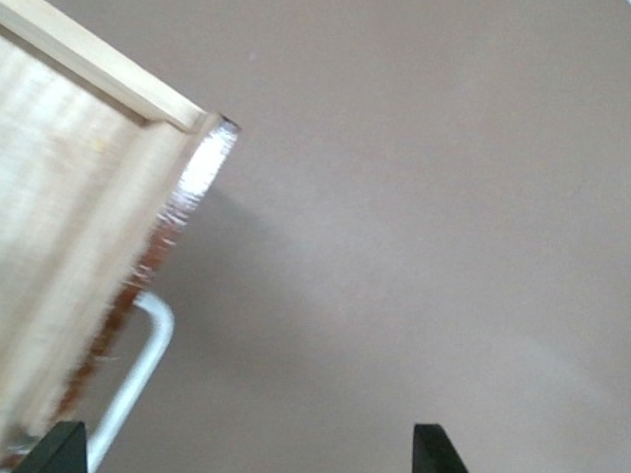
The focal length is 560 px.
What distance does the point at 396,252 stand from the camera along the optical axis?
47.3 cm

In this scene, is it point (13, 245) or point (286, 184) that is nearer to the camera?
point (13, 245)

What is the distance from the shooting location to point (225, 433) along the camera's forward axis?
43.1 centimetres

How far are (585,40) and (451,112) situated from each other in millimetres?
163

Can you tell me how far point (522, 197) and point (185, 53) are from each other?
32.6cm

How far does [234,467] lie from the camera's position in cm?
43.8

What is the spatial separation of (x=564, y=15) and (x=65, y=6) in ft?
1.375

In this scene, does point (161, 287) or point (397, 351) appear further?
point (397, 351)

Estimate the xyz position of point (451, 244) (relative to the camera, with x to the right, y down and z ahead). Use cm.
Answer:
(11.8, 0.7, 49.5)

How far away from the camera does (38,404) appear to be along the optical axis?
8.22 inches

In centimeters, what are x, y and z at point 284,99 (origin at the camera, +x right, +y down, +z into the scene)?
(-2.3, -10.1, 41.2)

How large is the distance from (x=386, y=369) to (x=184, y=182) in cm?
32.8

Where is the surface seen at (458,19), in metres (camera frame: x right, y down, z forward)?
(0.117, -0.179, 0.464)

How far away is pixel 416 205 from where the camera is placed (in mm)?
474

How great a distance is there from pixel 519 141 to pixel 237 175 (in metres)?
0.265

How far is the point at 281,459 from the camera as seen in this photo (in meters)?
0.455

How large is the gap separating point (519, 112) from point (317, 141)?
200mm

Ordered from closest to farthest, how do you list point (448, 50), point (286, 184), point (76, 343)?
point (76, 343) → point (286, 184) → point (448, 50)

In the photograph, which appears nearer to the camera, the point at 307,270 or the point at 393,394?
the point at 307,270

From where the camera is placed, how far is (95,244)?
23.8 centimetres

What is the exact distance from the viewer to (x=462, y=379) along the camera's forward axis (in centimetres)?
52.4

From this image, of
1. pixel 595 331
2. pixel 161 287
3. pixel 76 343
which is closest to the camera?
pixel 76 343

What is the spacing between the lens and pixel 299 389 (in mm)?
452
